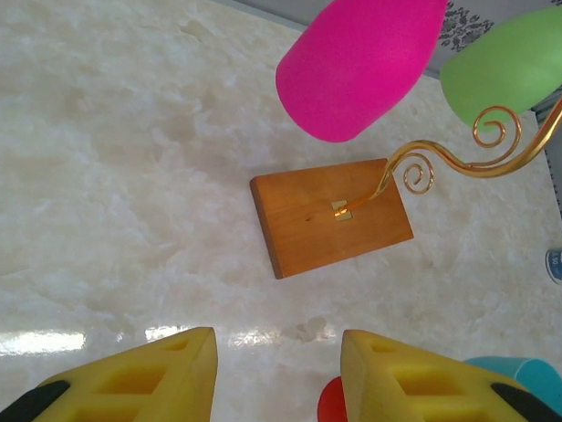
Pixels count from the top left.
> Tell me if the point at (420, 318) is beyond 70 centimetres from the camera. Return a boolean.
false
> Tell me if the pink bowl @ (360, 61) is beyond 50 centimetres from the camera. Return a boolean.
false
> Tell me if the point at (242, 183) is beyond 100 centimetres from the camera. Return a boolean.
false
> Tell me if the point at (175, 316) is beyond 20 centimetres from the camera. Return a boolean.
true
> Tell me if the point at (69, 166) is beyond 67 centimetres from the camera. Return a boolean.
false
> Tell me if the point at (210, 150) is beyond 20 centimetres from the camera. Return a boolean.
true
